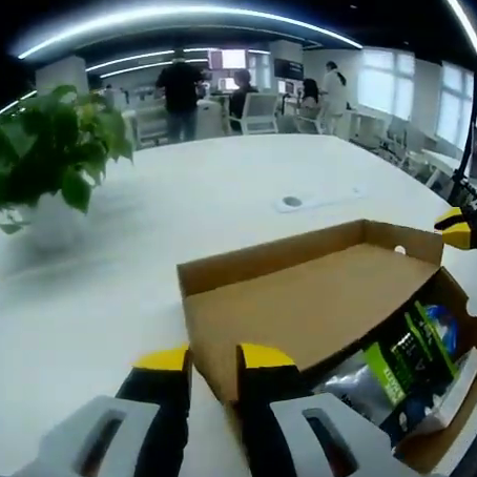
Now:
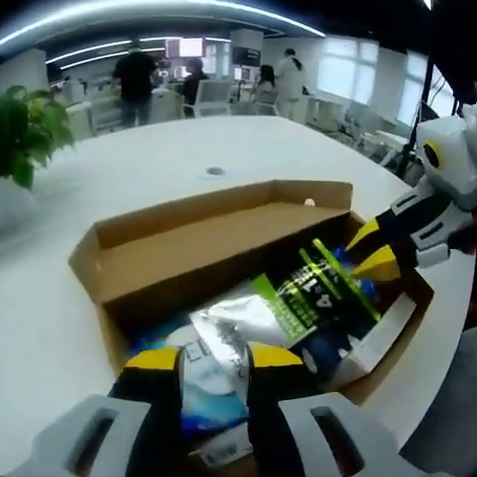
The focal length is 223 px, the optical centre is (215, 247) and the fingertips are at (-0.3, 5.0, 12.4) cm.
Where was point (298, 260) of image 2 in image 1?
[404, 325]
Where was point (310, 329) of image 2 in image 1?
[408, 393]
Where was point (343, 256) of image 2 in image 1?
[436, 317]
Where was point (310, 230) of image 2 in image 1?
[414, 296]
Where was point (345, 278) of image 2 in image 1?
[436, 340]
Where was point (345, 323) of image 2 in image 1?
[432, 382]
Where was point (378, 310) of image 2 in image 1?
[455, 367]
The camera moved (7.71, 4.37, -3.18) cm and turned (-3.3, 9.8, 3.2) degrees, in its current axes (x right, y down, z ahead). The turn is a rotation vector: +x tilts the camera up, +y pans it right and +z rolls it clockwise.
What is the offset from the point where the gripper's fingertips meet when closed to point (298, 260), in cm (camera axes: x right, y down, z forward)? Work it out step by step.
In image 1: (404, 325)
Lens distortion: too large to triangulate
Estimated depth: about 22.1 cm
Right of the camera: about 8.8 cm
Down from the camera: about 1.3 cm
Offset = (right, down, depth) - fingertips = (8.8, 1.3, 22.1) - (-0.3, 5.0, 12.4) = (9.1, -3.7, 9.7) cm
Between the fingers? no
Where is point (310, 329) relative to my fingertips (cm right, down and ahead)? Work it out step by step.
In image 1: (408, 393)
Lens distortion: too large to triangulate
Estimated depth: about 17.7 cm
Right of the camera: about 8.6 cm
Down from the camera: about 7.3 cm
Offset = (right, down, depth) - fingertips = (8.6, 7.3, 17.7) - (-0.3, 5.0, 12.4) = (8.9, 2.3, 5.3) cm
Between the fingers? no
